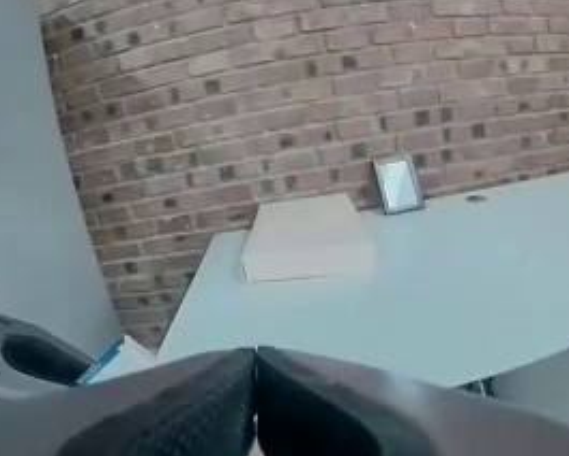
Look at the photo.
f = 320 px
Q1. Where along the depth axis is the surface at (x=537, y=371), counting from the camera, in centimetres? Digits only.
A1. 66.6

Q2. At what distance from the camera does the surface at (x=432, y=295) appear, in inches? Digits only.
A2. 19.6

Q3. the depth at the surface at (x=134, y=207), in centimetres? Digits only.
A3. 87.1

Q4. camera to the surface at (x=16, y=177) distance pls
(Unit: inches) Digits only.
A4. 21.6

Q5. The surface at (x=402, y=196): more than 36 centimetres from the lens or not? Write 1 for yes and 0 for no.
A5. 1

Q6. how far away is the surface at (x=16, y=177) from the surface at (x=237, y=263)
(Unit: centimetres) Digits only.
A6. 51.7

